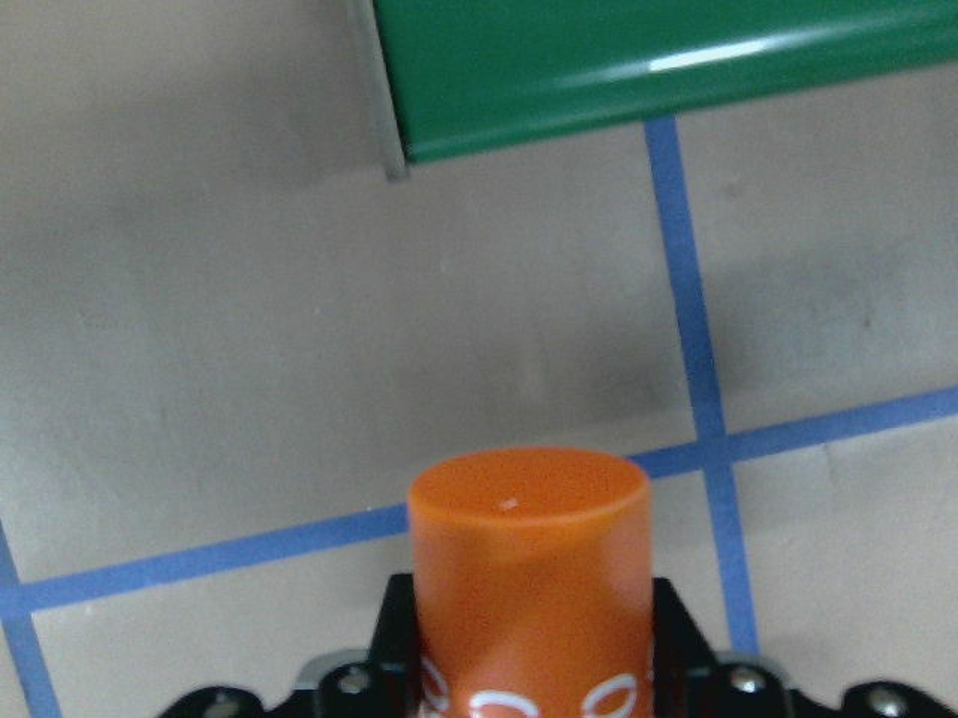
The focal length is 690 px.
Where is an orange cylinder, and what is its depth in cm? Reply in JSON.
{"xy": [533, 537], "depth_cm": 11.9}
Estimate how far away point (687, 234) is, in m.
0.22
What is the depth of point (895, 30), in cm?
15.0
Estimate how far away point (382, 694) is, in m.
0.11
